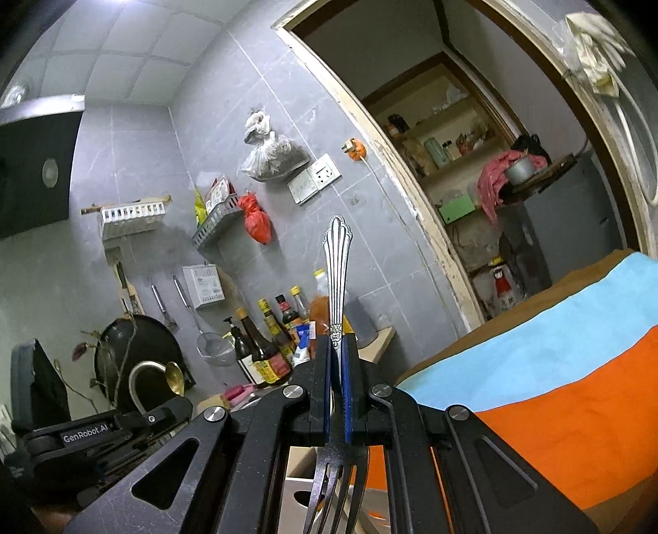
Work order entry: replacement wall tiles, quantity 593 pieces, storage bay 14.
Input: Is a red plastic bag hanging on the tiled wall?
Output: Yes, it is.
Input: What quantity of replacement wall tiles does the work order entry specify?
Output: 593 pieces
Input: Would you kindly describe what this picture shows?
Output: A robotic gripper holds a metal fork in a grey-tiled kitchen with bottles, wall-mounted baskets, a hanging pan and a doorway leading to shelves.
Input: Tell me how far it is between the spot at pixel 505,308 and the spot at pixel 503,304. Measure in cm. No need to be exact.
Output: 3 centimetres
